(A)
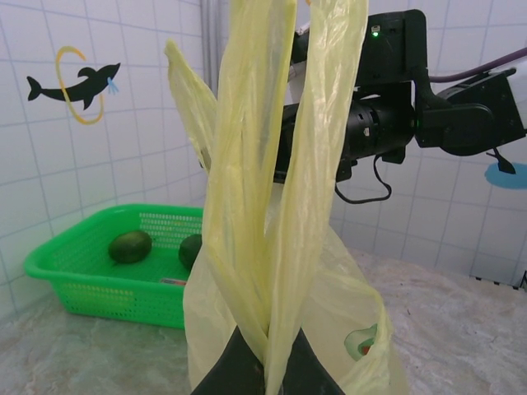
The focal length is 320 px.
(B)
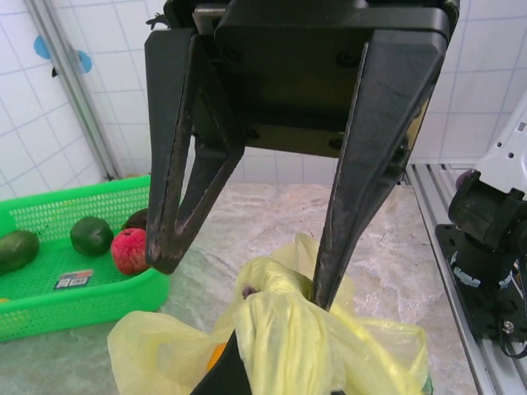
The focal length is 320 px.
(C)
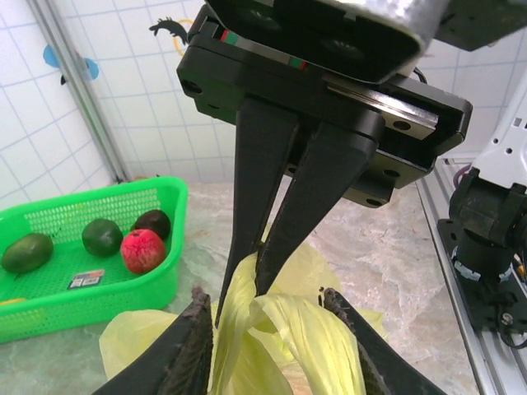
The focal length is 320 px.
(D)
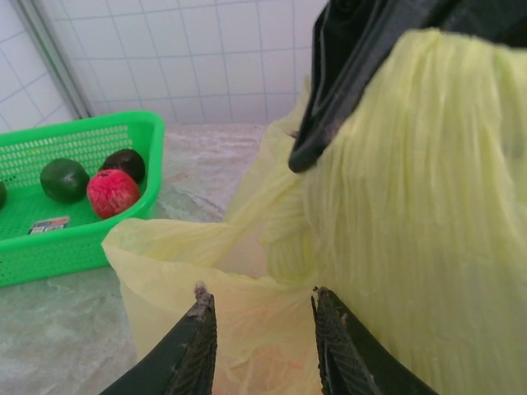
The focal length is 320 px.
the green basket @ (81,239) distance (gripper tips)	0.316 m.
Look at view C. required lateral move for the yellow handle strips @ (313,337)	Right.
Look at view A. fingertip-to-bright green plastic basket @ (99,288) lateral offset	Left 0.227 m.
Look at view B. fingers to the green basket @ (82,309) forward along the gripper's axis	0.223 m.
